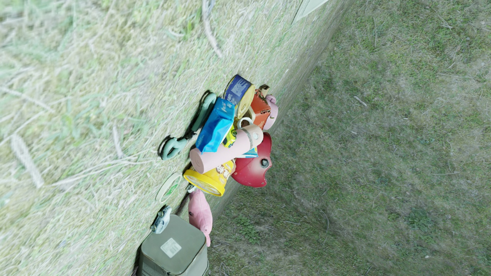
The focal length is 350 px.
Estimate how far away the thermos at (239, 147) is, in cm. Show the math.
Edge pixels: (191, 164), (263, 132)
Physical size across the line of sight ~ 20.0 cm
Size in pixels = sqrt((263 - 191)**2 + (164 - 132)**2) = 79 px
Depth = focal length * physical size / size in pixels = 350 * 20.0 / 79 = 88.6 cm
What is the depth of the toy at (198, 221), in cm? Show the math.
Edge pixels: (202, 192), (206, 245)
Physical size across the line of sight ~ 17.4 cm
Size in pixels = sqrt((206 - 202)**2 + (245 - 192)**2) = 53 px
Depth = focal length * physical size / size in pixels = 350 * 17.4 / 53 = 114.9 cm
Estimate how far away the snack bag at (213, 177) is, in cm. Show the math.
Edge pixels: (183, 176), (235, 166)
Physical size across the line of sight ~ 16.8 cm
Size in pixels = sqrt((235 - 183)**2 + (176 - 166)**2) = 53 px
Depth = focal length * physical size / size in pixels = 350 * 16.8 / 53 = 110.9 cm
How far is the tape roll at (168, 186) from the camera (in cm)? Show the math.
Edge pixels: (180, 172), (158, 202)
Physical size across the line of sight ~ 9.1 cm
Size in pixels = sqrt((180 - 158)**2 + (202 - 172)**2) = 37 px
Depth = focal length * physical size / size in pixels = 350 * 9.1 / 37 = 86.1 cm
